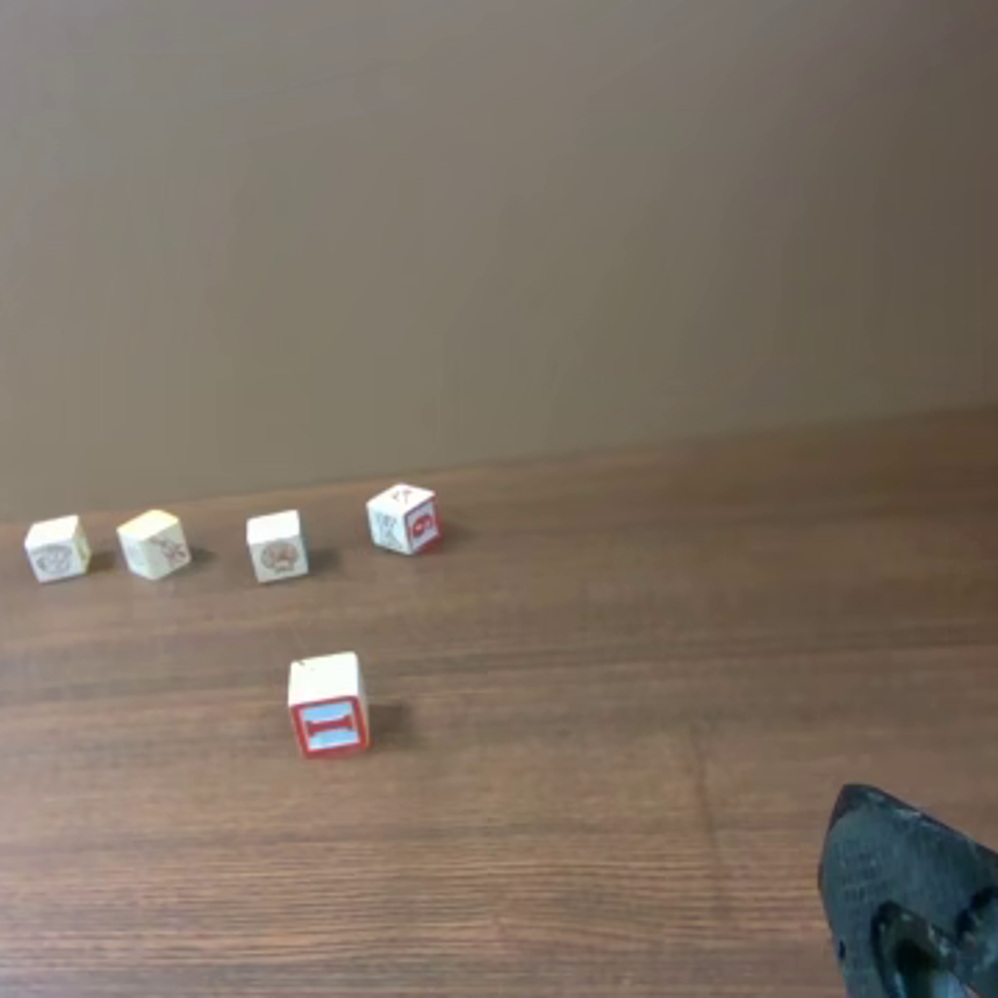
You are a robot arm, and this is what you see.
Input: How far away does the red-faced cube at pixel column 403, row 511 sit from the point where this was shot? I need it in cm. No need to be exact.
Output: 52 centimeters.
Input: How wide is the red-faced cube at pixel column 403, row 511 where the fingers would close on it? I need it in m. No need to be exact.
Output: 0.04 meters.
